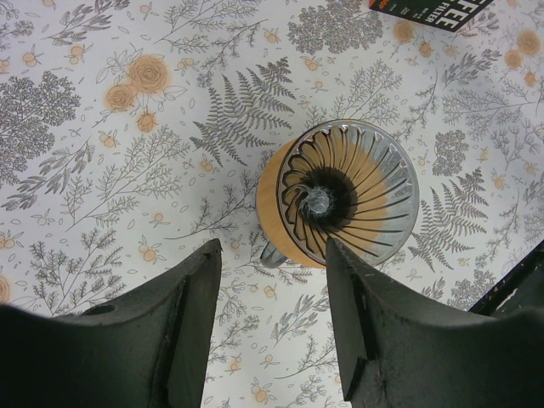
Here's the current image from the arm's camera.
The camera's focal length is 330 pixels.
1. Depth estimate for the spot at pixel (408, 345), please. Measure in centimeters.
The spot at pixel (408, 345) sits 5.7 centimeters from the camera.
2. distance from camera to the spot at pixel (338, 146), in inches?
The estimated depth of the spot at pixel (338, 146) from the camera is 10.6 inches.
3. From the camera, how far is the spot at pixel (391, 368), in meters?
From where the picture was taken, the spot at pixel (391, 368) is about 0.066 meters away.
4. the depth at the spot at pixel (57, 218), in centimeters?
From where the picture was taken, the spot at pixel (57, 218) is about 34.6 centimeters away.
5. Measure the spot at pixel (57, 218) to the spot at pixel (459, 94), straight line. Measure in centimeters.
The real-world distance between the spot at pixel (57, 218) and the spot at pixel (459, 94) is approximately 52.1 centimeters.
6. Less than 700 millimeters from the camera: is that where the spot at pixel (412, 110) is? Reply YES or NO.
YES.
